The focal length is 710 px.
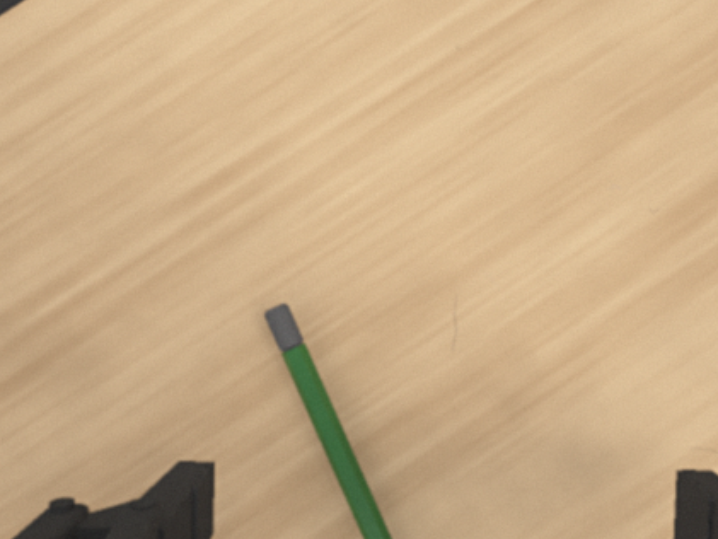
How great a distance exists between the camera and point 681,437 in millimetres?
201

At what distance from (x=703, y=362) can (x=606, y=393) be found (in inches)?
1.16

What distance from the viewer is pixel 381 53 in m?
0.200

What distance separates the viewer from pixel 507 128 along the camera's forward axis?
20.0 centimetres

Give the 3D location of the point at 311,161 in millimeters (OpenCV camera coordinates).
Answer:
(-13, -31, 200)

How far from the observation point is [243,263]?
20.1cm

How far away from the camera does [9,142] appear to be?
20.0 cm

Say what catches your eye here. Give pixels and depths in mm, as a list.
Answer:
- pencil [352, 478]: 195 mm

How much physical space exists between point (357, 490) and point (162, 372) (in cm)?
6.3

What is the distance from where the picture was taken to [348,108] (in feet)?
0.656

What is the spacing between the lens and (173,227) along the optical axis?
0.659ft

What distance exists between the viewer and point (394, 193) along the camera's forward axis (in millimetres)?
200

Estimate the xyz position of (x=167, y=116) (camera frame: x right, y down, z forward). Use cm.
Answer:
(-5.4, -4.3, 20.0)
